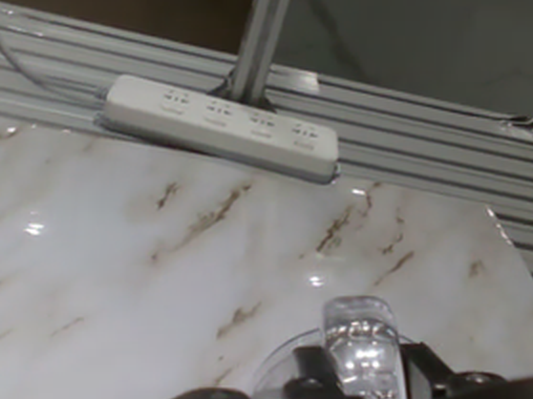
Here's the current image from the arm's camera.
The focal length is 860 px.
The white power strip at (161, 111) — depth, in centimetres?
78.9 centimetres.
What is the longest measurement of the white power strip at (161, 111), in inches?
8.5 inches.
